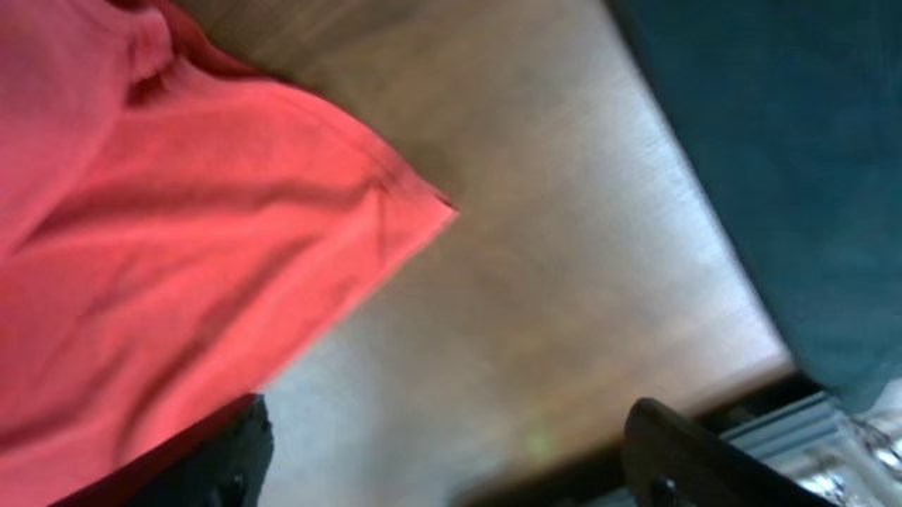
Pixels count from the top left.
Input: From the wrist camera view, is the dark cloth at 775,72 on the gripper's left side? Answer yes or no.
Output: no
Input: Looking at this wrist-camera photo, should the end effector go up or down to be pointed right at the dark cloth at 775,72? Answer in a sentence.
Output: Seen from the hand camera, aiming at the dark cloth at 775,72 calls for a shift up.
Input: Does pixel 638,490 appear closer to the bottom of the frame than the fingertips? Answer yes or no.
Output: Yes.
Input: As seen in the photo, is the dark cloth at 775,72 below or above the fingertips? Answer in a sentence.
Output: In the photo, the dark cloth at 775,72 is above the fingertips.
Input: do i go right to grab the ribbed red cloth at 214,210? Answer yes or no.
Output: no
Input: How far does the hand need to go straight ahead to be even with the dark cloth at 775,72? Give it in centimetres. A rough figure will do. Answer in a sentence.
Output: Measured along the approach axis, the fingertips are short of the dark cloth at 775,72 by 13 cm.
